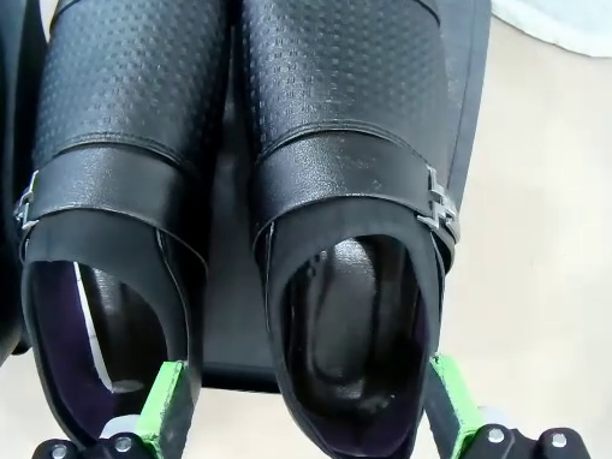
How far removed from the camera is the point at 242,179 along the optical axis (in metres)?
0.21

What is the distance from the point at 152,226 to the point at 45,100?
0.08m

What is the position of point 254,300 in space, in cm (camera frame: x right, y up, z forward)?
(-2.8, -3.9, 23.6)

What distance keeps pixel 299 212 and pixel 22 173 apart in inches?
7.34

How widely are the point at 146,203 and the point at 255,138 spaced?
0.144ft

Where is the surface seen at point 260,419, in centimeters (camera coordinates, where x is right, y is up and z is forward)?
(-3.5, -14.8, 31.4)

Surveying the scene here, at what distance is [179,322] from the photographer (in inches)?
5.57

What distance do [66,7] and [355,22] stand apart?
12.4 cm

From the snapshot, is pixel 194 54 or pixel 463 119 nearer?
pixel 194 54

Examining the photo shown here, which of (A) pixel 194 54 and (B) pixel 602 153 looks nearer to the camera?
(A) pixel 194 54

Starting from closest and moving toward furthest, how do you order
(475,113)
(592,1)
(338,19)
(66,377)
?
(338,19)
(66,377)
(475,113)
(592,1)

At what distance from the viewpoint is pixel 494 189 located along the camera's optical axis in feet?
1.04

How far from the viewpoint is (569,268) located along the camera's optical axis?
0.33 metres

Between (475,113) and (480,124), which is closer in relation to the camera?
(475,113)

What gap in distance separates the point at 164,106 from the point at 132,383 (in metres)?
0.14

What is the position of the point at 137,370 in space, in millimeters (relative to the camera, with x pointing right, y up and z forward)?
(-86, -72, 203)

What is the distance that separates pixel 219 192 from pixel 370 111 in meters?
0.10

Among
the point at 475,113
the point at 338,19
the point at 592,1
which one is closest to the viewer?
the point at 338,19

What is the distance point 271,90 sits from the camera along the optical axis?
0.474ft

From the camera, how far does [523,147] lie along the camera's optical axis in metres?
0.32

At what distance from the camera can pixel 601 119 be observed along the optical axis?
324 mm

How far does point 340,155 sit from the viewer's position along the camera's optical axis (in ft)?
0.43

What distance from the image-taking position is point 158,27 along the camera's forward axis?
145 mm
